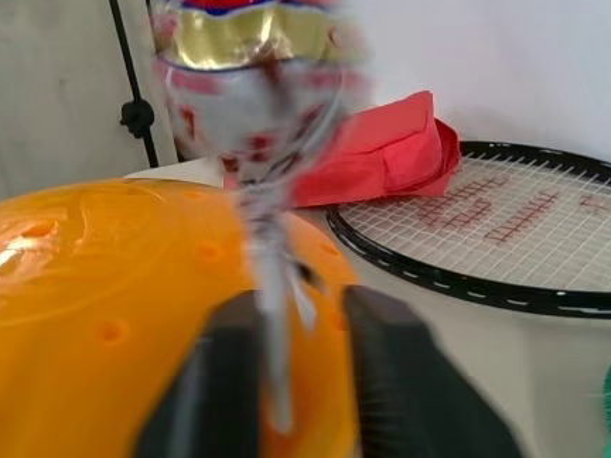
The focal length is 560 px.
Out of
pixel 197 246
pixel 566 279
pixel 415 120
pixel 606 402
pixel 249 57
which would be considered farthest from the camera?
pixel 415 120

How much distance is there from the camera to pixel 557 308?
374 millimetres

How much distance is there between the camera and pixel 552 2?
0.546 meters

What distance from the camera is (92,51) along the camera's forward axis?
1.004 m

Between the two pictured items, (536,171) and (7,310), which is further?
(536,171)

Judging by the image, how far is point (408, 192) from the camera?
511mm

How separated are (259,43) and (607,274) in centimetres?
39.9

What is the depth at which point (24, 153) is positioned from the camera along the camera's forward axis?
1.020 meters

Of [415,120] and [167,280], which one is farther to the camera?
[415,120]

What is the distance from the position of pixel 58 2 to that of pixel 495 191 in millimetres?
809

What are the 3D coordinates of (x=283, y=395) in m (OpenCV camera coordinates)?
(-0.004, 0.027, 0.088)

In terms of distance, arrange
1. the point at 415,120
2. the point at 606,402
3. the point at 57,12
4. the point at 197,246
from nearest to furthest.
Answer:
the point at 197,246
the point at 606,402
the point at 415,120
the point at 57,12

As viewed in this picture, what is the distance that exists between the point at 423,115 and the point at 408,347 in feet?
1.665

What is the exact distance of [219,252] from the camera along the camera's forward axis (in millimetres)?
125

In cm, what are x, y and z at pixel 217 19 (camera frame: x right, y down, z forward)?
(-1.5, -3.5, 9.3)

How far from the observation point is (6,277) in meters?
0.116

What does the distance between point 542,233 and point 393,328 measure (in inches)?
16.93

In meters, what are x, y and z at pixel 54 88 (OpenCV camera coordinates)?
(-0.455, -0.255, 1.000)

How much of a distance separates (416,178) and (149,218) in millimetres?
404

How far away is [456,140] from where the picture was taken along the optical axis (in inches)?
22.33

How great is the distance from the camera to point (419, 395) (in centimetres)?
7.0

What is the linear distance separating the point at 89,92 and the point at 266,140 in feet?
3.421

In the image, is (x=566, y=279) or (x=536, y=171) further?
(x=536, y=171)
